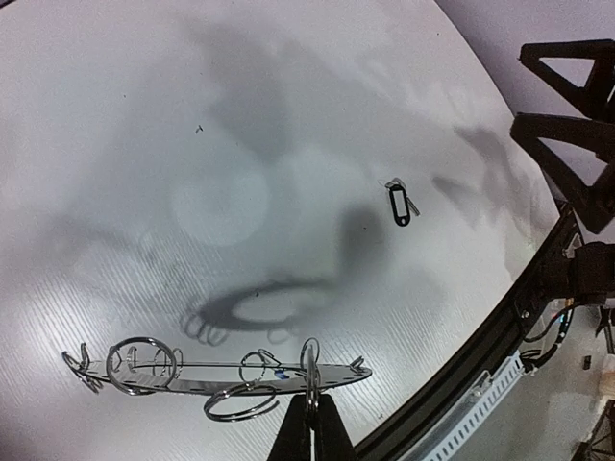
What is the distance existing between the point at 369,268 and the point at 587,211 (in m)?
0.232

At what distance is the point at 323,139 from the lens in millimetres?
349

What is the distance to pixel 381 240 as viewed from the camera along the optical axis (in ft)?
1.150

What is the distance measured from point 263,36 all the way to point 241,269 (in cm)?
27.5

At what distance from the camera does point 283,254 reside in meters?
0.314

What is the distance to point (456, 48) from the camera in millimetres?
472

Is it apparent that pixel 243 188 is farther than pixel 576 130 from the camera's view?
Yes

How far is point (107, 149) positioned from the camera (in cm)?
27.4

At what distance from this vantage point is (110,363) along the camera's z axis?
0.239 meters

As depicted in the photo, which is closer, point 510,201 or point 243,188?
point 243,188

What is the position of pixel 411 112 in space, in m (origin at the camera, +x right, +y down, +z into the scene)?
(0.146, -0.157, 0.400)

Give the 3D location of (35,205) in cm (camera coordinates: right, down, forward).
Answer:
(-25.2, -2.5, 24.2)

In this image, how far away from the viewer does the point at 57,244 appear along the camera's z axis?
24.5 centimetres

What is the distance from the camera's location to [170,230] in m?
0.283

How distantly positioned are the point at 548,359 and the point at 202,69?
64.0 centimetres

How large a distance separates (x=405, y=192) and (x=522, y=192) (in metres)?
0.260

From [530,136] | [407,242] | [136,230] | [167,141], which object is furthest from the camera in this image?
[407,242]
